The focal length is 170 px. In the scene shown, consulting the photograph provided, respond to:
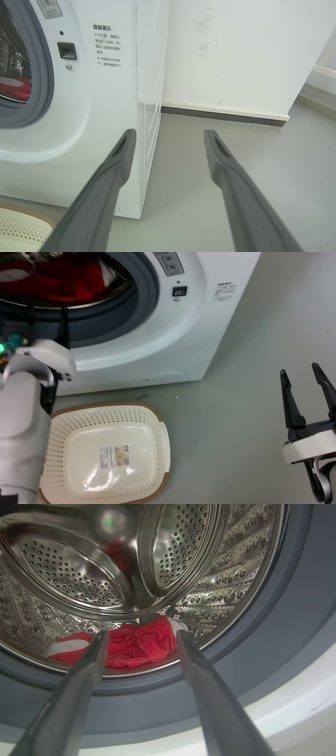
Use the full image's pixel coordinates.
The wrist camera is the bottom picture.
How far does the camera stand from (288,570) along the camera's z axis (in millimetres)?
173

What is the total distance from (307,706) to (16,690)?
0.327 meters

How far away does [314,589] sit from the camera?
15.2 cm

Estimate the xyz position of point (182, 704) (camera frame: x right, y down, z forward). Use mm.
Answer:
(17, 90, 214)

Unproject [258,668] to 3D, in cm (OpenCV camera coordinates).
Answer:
(9.4, 4.1, 19.4)

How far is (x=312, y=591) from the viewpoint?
0.154m

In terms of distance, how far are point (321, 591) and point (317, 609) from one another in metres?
0.015

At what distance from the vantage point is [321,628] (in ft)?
0.487

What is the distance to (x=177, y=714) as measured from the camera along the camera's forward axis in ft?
0.677

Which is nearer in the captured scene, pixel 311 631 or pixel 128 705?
pixel 311 631

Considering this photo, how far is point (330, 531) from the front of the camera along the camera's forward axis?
0.129m

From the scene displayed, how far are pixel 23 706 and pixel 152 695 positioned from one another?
0.145m

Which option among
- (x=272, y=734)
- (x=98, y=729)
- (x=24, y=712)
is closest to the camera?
(x=24, y=712)

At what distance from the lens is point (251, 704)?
0.634 ft

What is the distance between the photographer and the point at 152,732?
0.202 m

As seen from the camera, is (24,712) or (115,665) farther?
(115,665)

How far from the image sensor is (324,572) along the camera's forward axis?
14.2 centimetres

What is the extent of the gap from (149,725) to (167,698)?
1.58 inches

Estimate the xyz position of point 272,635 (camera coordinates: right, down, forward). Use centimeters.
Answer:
(10.7, 0.6, 19.2)

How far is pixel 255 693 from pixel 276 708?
3.02 inches

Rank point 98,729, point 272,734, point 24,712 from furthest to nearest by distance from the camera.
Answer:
point 272,734
point 98,729
point 24,712

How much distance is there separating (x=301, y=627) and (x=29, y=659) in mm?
282
